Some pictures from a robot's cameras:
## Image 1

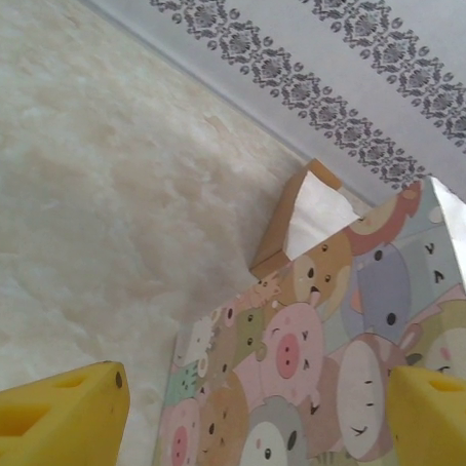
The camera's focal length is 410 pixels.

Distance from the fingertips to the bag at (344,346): 12.0 cm.
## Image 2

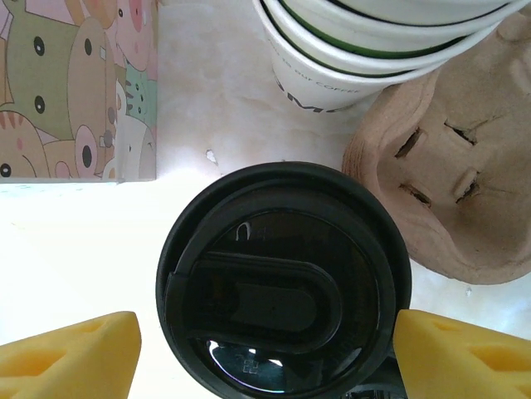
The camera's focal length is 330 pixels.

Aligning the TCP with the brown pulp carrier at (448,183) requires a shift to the right.
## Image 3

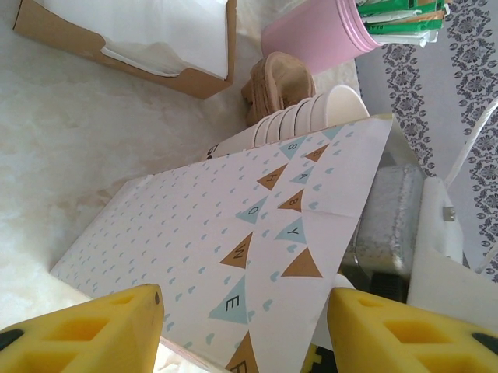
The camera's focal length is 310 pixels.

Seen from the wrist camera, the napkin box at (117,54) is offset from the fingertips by 12.3 cm left.
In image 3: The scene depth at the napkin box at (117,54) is 29.1 cm.
